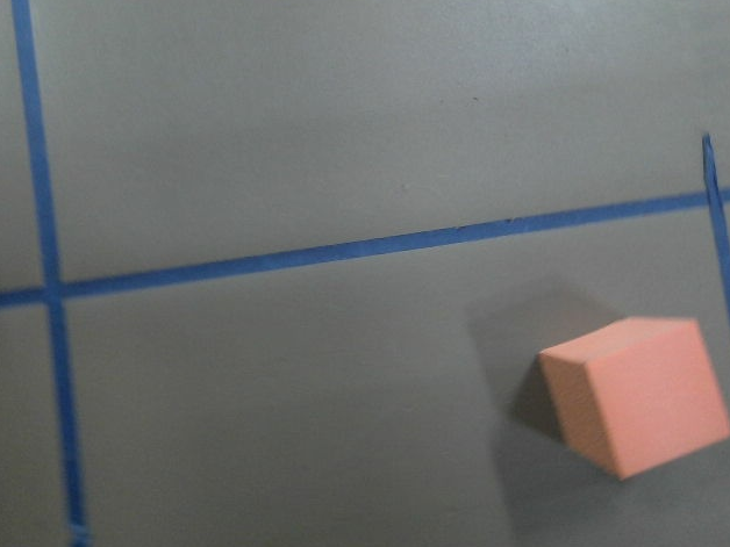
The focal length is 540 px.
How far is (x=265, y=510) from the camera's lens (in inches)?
11.97

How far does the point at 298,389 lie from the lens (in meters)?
0.31

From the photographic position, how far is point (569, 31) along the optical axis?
1.121ft

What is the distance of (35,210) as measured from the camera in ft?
1.00

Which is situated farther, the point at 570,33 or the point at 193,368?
the point at 570,33

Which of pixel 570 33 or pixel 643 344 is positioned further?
pixel 570 33

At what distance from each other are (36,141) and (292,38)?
0.520 ft

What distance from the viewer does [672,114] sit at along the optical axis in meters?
0.34

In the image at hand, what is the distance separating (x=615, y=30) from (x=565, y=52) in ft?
0.12

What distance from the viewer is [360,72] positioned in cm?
32.8

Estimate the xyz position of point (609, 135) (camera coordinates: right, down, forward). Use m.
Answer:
(0.153, -0.087, 0.339)

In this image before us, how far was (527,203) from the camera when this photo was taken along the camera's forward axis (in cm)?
33.1

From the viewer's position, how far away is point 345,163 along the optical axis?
323 millimetres

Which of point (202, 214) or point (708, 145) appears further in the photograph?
point (708, 145)

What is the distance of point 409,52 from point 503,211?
11.3cm

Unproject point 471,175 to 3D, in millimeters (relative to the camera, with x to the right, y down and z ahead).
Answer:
(65, -59, 329)

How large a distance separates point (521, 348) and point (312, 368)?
4.93 inches

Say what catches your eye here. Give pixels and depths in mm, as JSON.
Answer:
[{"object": "orange block", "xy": [639, 394], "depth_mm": 266}]
